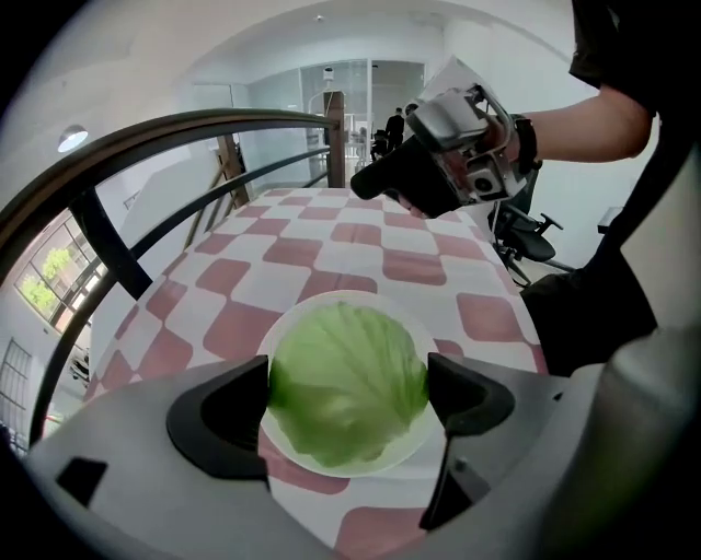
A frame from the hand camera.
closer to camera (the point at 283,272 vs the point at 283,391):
the point at 283,391
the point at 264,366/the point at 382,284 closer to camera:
the point at 264,366
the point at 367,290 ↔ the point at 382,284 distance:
0.021 m
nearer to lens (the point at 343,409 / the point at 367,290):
the point at 343,409
